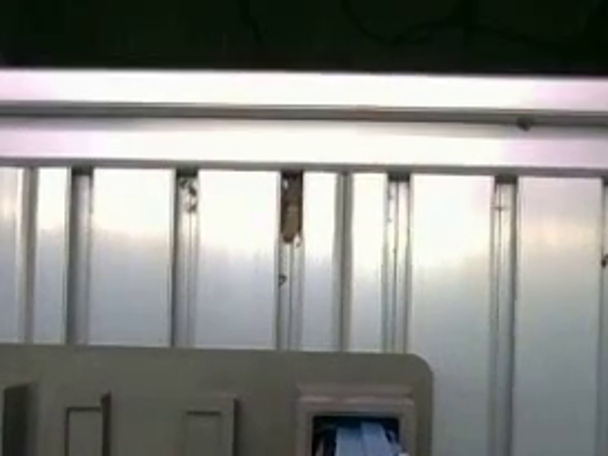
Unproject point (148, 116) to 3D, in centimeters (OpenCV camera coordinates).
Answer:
(-5.9, -4.2, 34.1)

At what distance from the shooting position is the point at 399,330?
32.8 centimetres

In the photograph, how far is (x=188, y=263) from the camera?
33.6cm

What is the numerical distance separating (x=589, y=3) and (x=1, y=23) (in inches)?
30.55

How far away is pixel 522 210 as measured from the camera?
1.083 feet

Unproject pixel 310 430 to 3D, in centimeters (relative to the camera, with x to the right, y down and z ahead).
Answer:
(0.2, 6.6, 28.4)

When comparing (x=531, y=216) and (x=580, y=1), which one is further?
(x=580, y=1)

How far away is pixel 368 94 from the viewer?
33.6cm

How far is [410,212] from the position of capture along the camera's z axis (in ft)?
1.091

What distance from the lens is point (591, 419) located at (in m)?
0.320

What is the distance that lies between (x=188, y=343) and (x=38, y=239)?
0.069 m

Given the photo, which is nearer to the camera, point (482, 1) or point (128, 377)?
point (128, 377)

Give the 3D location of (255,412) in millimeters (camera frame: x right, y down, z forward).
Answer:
(-18, 67, 316)

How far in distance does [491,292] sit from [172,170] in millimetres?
128

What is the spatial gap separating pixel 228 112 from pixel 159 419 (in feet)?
0.386

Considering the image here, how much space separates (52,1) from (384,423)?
3.477ft

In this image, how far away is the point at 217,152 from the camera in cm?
33.8

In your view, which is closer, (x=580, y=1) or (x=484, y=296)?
(x=484, y=296)

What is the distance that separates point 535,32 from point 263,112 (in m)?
0.911

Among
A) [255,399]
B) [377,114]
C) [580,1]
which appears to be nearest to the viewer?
[255,399]

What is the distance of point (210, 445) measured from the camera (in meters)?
0.308

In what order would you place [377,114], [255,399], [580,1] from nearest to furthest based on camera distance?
[255,399] < [377,114] < [580,1]

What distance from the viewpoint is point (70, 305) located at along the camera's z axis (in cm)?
33.4
